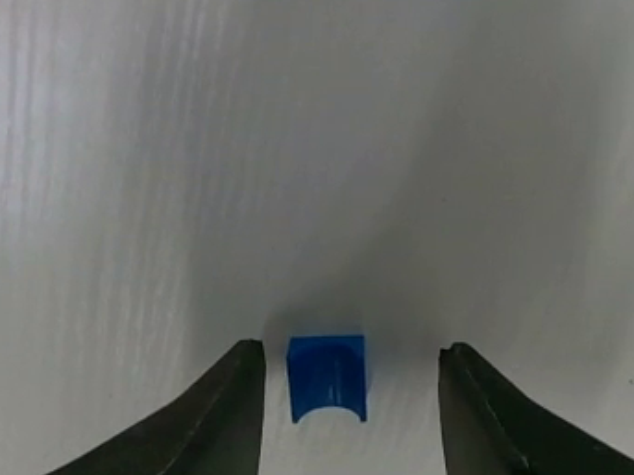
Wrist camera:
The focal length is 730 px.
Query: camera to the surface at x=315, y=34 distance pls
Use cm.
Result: 13.3 centimetres
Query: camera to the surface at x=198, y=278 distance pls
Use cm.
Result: 15.0 centimetres
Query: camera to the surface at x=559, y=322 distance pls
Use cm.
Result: 14.7 centimetres
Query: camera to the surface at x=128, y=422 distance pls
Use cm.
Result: 16.2 centimetres
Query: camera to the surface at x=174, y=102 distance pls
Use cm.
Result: 13.9 centimetres
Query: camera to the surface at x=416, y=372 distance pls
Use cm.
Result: 15.3 centimetres
